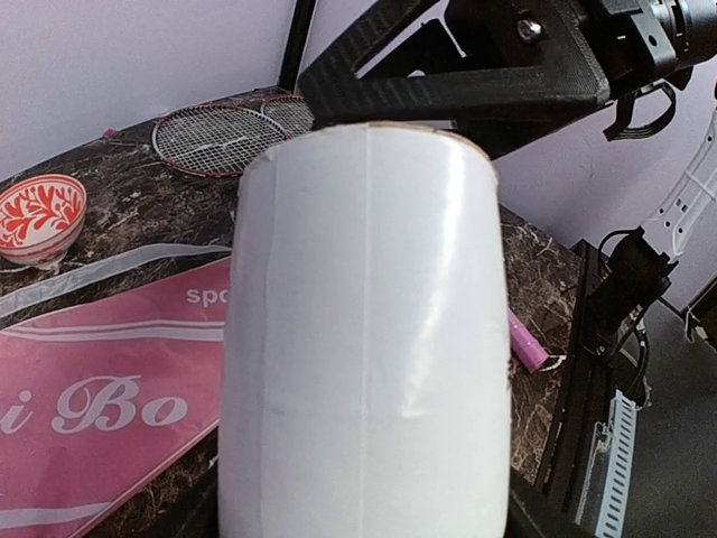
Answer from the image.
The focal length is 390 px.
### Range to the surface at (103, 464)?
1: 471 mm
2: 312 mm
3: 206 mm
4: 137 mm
3

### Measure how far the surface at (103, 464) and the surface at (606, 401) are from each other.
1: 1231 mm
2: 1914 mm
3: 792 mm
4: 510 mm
4

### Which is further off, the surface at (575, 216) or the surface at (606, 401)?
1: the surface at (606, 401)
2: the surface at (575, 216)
2

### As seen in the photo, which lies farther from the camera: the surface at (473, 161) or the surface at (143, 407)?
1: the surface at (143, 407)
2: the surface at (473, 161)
1

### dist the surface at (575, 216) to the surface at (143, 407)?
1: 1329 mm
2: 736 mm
2

